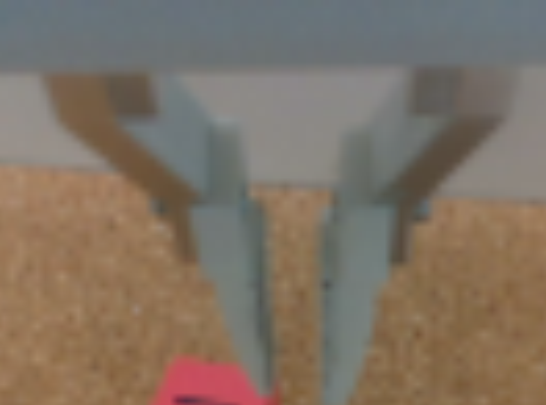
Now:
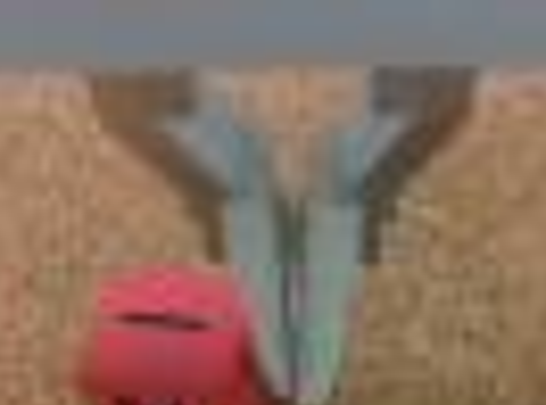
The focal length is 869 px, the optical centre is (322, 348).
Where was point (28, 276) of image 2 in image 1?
[95, 357]
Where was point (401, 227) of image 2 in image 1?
[390, 327]
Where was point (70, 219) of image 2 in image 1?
[128, 310]
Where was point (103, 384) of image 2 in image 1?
out of view
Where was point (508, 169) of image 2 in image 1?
[478, 282]
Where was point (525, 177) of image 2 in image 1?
[491, 290]
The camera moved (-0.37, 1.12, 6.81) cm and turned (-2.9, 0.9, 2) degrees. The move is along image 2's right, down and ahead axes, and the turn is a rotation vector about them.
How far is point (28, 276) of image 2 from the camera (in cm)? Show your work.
In image 1: (95, 357)
Lens distortion: small
With the camera's turn undone = (95, 357) rotated by (2.9, -0.9, -2) degrees = (80, 321)
Disparity in x = 80 − 28 = 52 px
Pixels from centre = 80 − 322 = -242 px
Depth = (focal length × move right − pixels from centre × move ahead) / disparity = (869 × (-0.37) − (-242) × 6.81) / 52 = (-321.53 − (-1648.02)) / 52 = 1326.49 / 52 = 25.5 cm
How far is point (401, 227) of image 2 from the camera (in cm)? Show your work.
In image 1: (390, 327)
Lens distortion: small
With the camera's turn undone = (390, 327) rotated by (2.9, -0.9, -2) degrees = (375, 281)
Disparity in y = 281 − 227 = 54 px
Pixels from centre = 281 − 348 = -67 px
Depth = (focal length × move down − pixels from centre × move ahead) / disparity = (869 × 1.12 − (-67) × 6.81) / 54 = (973.28 − (-456.27)) / 54 = 1429.55 / 54 = 26.5 cm
